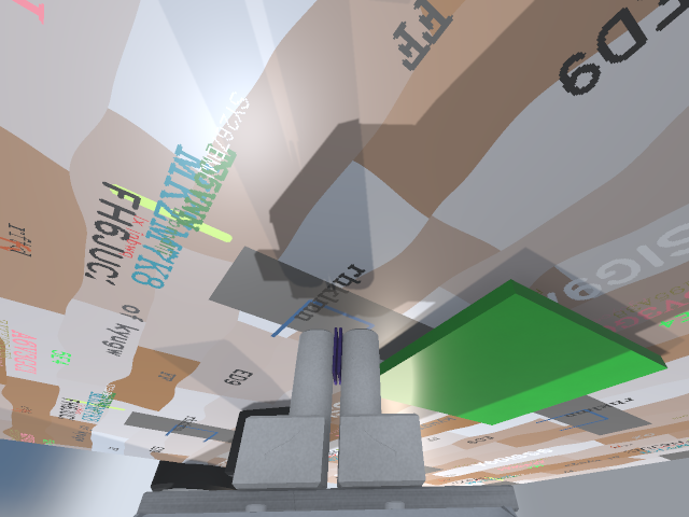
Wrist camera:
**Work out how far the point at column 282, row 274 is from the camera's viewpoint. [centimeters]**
approx. 12.1 centimeters

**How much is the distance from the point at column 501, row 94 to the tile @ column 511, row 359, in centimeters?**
approx. 11.9 centimeters

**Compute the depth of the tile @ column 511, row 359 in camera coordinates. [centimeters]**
approx. 14.7 centimeters

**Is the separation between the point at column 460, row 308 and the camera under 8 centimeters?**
no

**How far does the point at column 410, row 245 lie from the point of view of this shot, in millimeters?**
approx. 106 millimeters

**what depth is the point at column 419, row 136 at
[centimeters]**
approx. 7.9 centimeters

